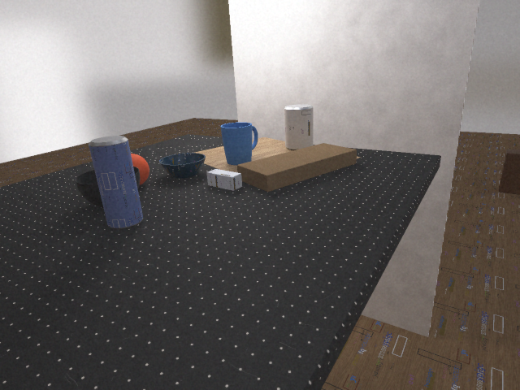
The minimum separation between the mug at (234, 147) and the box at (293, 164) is 3.2 inches.
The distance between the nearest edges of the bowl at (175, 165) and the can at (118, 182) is 6.6 inches.
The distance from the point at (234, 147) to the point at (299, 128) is 7.6 inches.
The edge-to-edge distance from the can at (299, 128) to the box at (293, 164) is 2.8 inches.
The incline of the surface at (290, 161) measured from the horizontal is 0°.
